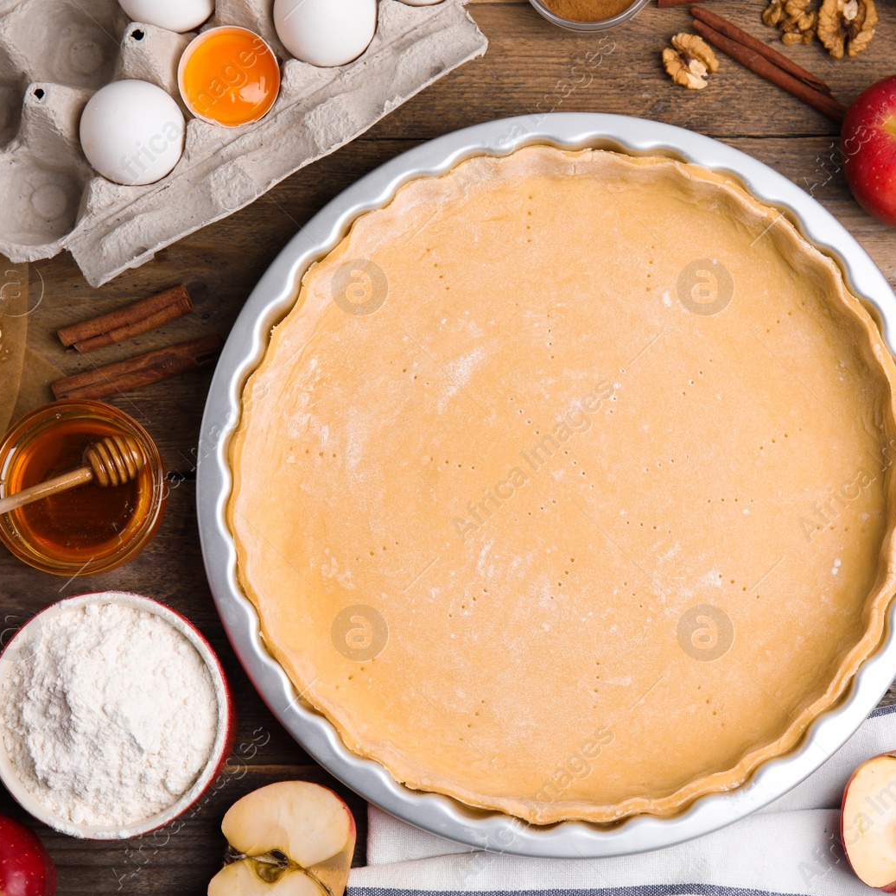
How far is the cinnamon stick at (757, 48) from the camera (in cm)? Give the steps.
Edges: (692, 7), (829, 90)
Actual size ≈ 7.4 cm
Size in the image = √((829 - 692)² + (90 - 7)²) = 160 px
Focal length ≈ 2040 px
Depth = focal length × actual size / size in the image = 2040 × 7.4 / 160 = 94.3 cm
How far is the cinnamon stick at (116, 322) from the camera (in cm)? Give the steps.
Edges: (64, 344), (190, 297)
Actual size ≈ 6.2 cm
Size in the image = √((190 - 64)² + (344 - 297)²) = 134 px
Depth = focal length × actual size / size in the image = 2040 × 6.2 / 134 = 94.4 cm
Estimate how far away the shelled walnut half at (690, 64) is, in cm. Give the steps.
Edges: (661, 52), (707, 84)
Actual size ≈ 2.5 cm
Size in the image = √((707 - 661)² + (84 - 52)²) = 56 px
Depth = focal length × actual size / size in the image = 2040 × 2.5 / 56 = 91.1 cm
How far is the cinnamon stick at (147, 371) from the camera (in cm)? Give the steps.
Edges: (54, 396), (222, 346)
Actual size ≈ 8.0 cm
Size in the image = √((222 - 54)² + (396 - 346)²) = 175 px
Depth = focal length × actual size / size in the image = 2040 × 8.0 / 175 = 93.3 cm
